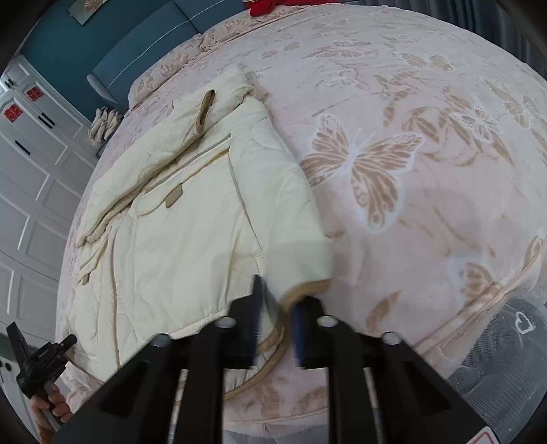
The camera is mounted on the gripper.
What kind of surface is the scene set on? It is a bed with a pale pink cover patterned with butterflies and leaves.
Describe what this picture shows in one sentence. A dark gripper is over a cream-coloured jacket laid out on a bed with a pale patterned cover, and a hand holds another dark tool at the lower left.
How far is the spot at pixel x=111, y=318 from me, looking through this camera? 7.3in
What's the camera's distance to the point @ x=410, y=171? 5.3in
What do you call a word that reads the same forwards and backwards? A palindrome
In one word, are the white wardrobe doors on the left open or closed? Closed
